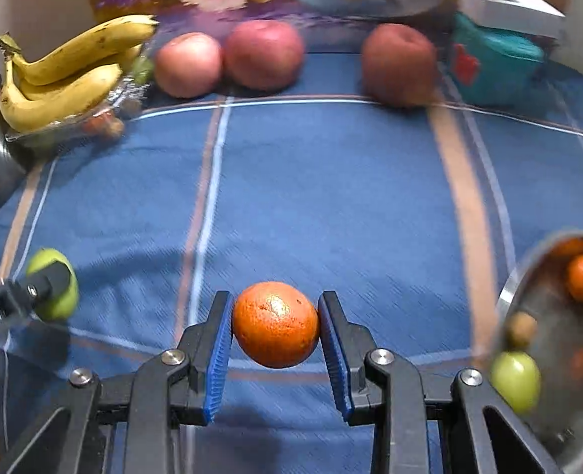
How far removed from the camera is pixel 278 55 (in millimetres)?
237

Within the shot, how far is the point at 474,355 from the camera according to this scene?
0.568 ft

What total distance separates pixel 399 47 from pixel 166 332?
0.287m

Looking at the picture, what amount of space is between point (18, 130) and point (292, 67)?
30.0 cm

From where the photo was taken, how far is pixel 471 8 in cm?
18.8

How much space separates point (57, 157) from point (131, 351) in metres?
0.242

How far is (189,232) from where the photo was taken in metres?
0.221

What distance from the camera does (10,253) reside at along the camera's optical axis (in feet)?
0.726

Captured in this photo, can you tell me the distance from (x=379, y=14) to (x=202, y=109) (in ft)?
0.711

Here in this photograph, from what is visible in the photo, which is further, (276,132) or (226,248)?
(276,132)

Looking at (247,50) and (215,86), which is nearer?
(247,50)

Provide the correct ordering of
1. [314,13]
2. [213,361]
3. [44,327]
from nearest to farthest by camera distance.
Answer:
[213,361], [44,327], [314,13]

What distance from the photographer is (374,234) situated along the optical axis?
0.210 meters

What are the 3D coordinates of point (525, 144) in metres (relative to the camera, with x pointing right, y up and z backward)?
(0.244, 0.091, -0.238)

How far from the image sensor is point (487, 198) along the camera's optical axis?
0.705 ft

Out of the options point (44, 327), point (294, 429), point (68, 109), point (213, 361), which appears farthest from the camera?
point (68, 109)

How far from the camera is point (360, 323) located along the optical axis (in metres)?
0.189

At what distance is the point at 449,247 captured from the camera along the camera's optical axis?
0.202 m

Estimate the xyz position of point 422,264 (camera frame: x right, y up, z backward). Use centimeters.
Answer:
(9.2, -2.0, -19.9)

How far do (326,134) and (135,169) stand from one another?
0.569 ft

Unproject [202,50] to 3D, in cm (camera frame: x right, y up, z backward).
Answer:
(-8.2, 17.6, -24.2)

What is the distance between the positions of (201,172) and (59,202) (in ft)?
0.519

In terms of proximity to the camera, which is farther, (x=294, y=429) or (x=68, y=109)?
(x=68, y=109)
